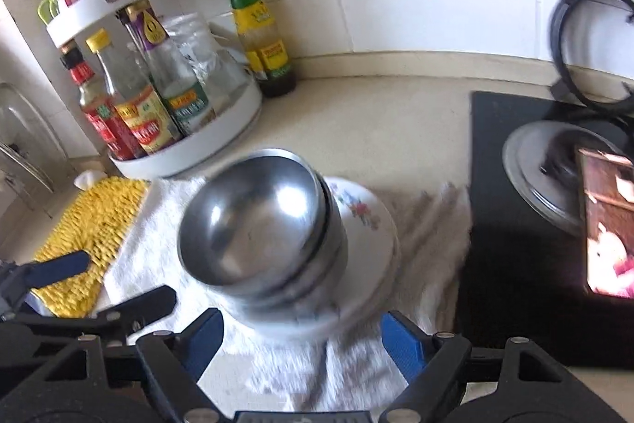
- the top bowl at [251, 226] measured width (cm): 11
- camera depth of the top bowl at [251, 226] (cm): 26
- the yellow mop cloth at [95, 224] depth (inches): 19
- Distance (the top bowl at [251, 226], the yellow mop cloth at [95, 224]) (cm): 38
